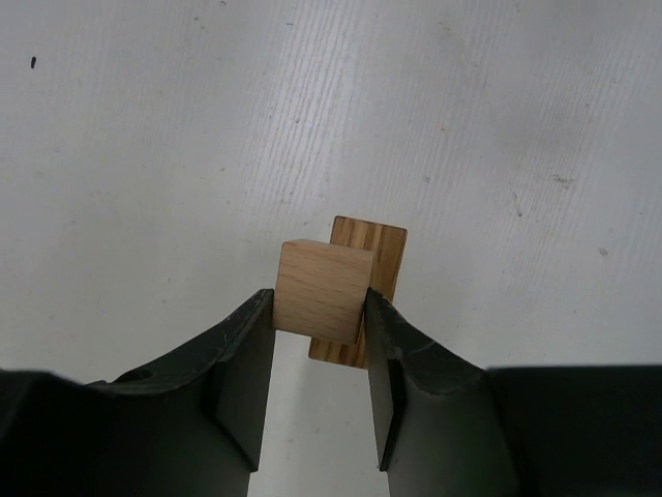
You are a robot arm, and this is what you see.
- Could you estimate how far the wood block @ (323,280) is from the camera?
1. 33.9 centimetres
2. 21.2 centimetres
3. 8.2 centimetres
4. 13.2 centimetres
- 4
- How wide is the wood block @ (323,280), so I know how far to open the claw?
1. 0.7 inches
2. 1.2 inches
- 2
